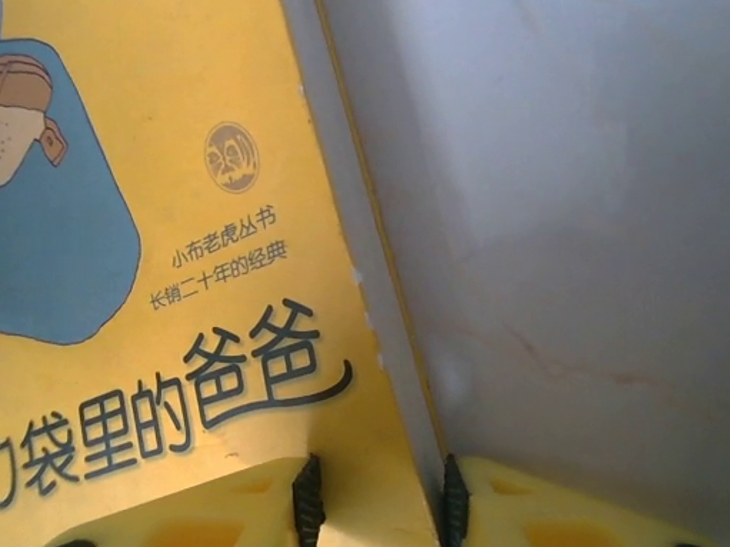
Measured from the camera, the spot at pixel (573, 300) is 8 cm away.
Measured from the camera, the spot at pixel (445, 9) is 8 cm away.
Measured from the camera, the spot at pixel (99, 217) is 10 cm away.
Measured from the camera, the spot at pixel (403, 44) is 9 cm away.
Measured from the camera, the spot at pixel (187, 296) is 9 cm away.
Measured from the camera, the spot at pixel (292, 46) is 8 cm away.
